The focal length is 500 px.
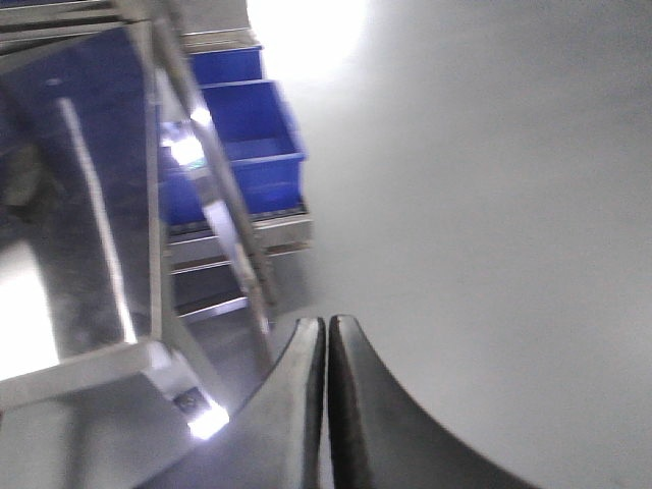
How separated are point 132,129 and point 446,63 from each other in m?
1.729

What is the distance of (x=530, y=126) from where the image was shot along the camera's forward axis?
68.28 inches

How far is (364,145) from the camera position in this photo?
1774 mm

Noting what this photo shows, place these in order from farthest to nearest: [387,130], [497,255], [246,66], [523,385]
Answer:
[387,130], [246,66], [497,255], [523,385]

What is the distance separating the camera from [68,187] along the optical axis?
507 millimetres

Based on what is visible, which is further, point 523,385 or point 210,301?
point 210,301

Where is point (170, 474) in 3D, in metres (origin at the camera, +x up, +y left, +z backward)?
(-0.030, 0.019, -0.063)

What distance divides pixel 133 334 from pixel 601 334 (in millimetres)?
1169

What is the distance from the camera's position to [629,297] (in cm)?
126.8

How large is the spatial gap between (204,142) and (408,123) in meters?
1.055

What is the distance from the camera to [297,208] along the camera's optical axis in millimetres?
1331

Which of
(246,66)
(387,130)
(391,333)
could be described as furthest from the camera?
(387,130)

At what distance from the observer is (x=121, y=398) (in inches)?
49.49

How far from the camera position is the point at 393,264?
4.668ft

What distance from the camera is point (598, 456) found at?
1.041 m

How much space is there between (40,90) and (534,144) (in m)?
1.473

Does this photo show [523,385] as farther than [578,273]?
No

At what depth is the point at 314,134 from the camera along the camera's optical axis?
1.844 meters

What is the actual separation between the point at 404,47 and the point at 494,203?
955 millimetres

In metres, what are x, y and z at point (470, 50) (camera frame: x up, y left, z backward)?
(0.733, -0.593, -2.083)

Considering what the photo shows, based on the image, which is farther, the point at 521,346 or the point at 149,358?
the point at 521,346

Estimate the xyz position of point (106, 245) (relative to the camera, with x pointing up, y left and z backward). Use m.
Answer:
(-0.014, 0.193, -0.446)

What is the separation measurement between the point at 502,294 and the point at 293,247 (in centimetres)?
56.0
